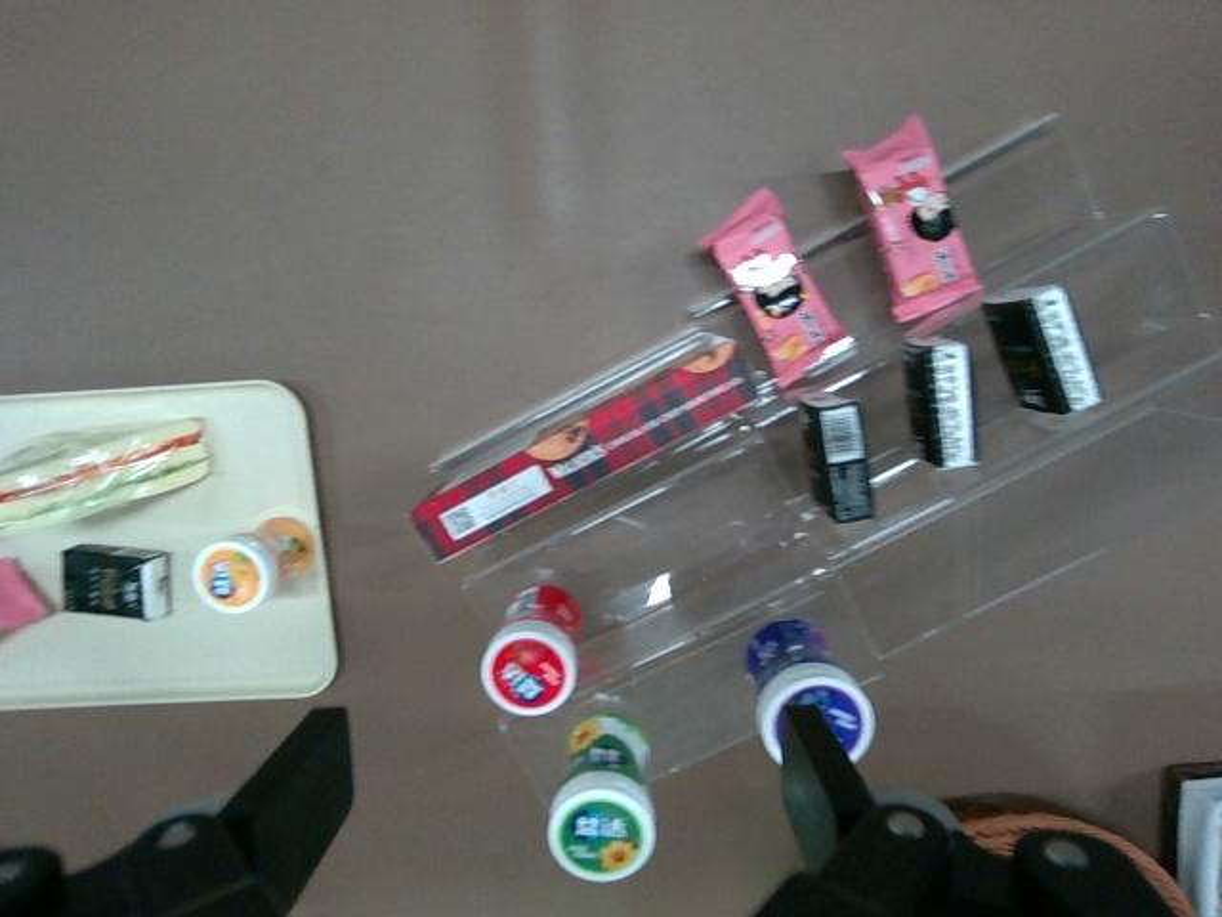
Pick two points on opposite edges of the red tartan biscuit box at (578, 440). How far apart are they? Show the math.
True size ≈ 23.6 cm
Edges: (415, 524), (741, 357)
Size in pixels = sqrt((741 - 415)^2 + (524 - 357)^2) = 366 px
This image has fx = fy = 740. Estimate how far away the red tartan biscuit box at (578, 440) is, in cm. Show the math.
Depth = focal length * true size / size in pixels = 740 * 23.6 / 366 = 47.7 cm
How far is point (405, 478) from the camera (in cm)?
59.2
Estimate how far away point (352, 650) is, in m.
0.616
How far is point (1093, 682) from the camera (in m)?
0.605
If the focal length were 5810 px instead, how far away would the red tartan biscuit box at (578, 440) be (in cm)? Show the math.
Depth = focal length * true size / size in pixels = 5810 * 23.6 / 366 = 374.6 cm
